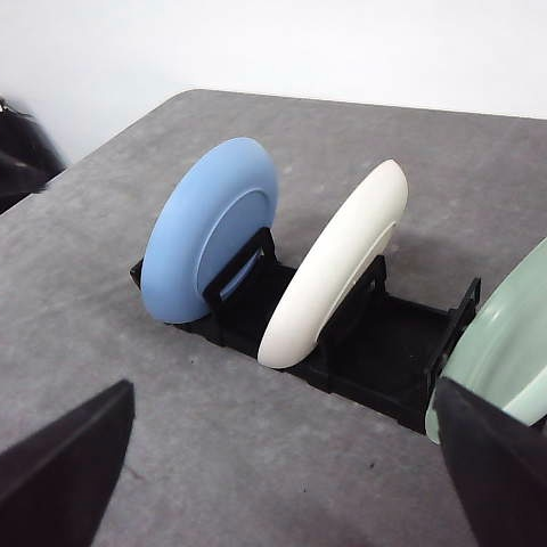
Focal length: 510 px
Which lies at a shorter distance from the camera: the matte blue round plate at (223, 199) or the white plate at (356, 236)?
The white plate
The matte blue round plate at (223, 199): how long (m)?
Around 0.182 metres
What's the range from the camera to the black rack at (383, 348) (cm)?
Around 47.2 centimetres
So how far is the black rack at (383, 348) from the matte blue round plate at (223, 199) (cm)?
Around 19.7 centimetres
